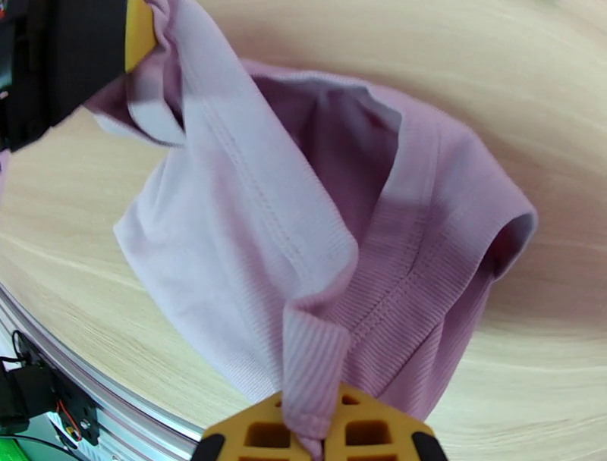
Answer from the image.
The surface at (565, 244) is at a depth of 16.2cm.
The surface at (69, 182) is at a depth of 25.4cm.
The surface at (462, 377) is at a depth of 17.3cm.
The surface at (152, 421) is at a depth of 21.8cm.
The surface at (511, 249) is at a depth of 13.4cm.
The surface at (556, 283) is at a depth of 16.2cm.
